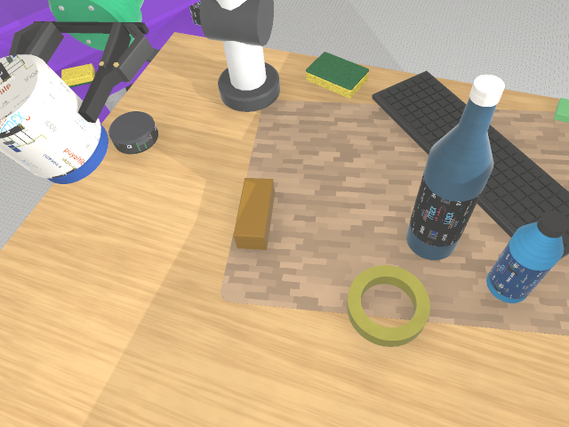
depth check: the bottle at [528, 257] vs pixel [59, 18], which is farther The bottle at [528, 257]
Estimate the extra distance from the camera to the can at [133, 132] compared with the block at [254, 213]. 12.6cm
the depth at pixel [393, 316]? 65.1cm
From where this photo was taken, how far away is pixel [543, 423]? 56.2cm
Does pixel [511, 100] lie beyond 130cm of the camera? No
